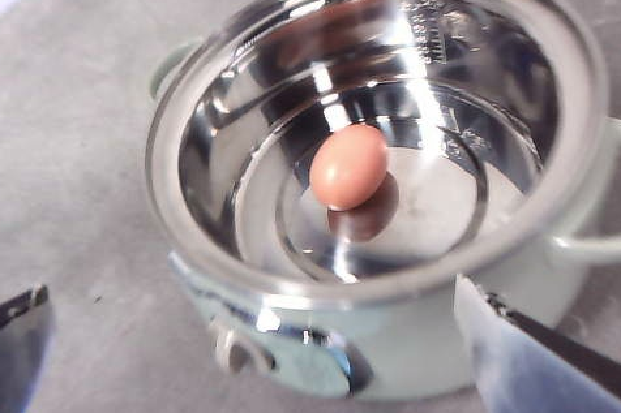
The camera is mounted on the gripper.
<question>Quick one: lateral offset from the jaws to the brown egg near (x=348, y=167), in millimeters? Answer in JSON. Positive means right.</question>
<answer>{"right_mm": 53}</answer>
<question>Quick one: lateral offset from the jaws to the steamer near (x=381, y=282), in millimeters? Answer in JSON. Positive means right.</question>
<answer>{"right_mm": 50}</answer>
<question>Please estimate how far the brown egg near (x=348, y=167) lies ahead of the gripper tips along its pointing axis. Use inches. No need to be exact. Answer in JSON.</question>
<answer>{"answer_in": 8}</answer>
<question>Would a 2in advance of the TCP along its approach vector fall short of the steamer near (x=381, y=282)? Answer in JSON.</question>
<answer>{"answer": true}</answer>
